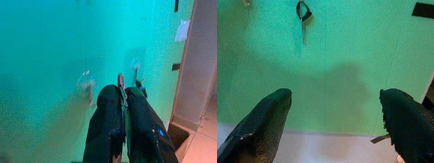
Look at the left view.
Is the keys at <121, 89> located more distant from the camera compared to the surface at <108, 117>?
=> Yes
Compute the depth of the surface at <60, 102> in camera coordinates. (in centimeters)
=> Around 11.6 cm
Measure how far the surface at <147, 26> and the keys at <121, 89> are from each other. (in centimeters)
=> Around 14.1 cm
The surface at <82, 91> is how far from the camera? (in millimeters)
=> Around 129 mm
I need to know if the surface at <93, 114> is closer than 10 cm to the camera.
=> Yes
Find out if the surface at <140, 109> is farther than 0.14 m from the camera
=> No
